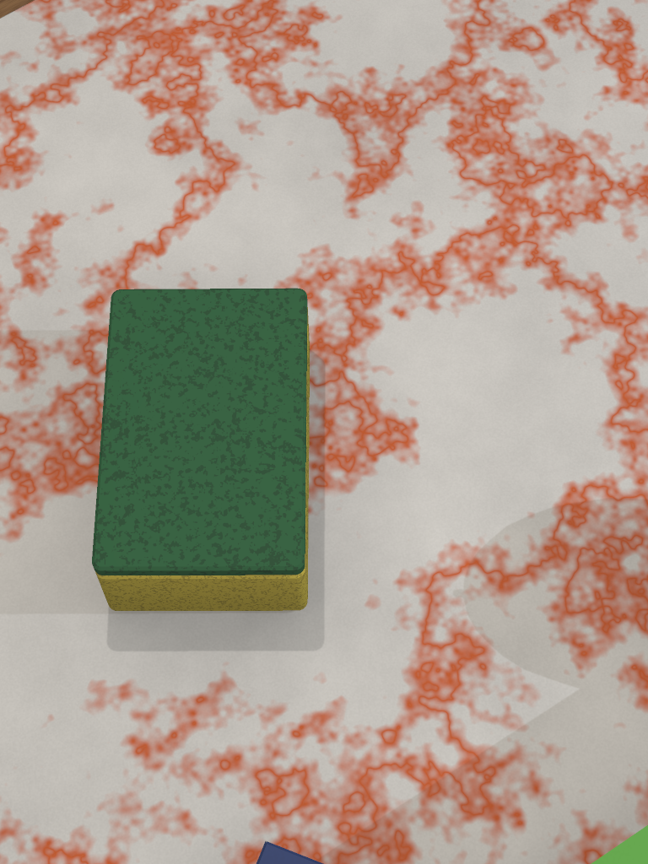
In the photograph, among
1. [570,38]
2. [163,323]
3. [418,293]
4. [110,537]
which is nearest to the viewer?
[110,537]

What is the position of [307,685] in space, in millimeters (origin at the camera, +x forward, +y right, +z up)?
(516, -5, -82)

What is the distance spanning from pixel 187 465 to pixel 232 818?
4.39 inches

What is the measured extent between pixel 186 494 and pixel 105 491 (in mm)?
26

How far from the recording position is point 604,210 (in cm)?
59.6

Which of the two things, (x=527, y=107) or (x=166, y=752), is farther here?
(x=527, y=107)

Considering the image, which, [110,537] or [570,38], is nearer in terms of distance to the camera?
[110,537]

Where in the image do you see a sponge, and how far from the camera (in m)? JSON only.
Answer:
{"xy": [205, 451], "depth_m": 0.510}

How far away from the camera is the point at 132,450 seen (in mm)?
511

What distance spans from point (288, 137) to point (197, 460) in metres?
0.16

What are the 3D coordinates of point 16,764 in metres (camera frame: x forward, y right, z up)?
(0.506, -0.098, -0.106)

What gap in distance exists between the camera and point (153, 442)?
0.51 meters

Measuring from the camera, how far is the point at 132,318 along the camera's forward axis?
53.2cm

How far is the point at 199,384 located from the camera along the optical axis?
52.1 centimetres

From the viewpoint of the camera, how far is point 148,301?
53.5 cm

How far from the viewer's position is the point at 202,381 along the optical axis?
521mm

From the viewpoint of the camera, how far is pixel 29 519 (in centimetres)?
54.4

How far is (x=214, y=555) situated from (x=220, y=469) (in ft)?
0.10
